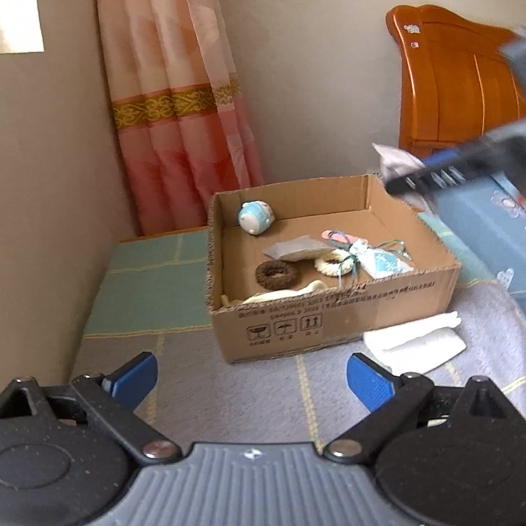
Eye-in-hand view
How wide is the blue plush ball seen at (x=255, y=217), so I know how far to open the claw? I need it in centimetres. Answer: 5.0 cm
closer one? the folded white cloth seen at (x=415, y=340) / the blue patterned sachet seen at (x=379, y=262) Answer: The folded white cloth
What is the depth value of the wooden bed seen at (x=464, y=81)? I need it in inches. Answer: 31.7 in
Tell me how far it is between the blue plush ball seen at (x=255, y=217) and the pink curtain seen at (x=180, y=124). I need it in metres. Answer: 0.361 m
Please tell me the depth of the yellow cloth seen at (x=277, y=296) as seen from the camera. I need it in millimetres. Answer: 289 mm
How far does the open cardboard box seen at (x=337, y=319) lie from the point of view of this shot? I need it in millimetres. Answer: 286 mm
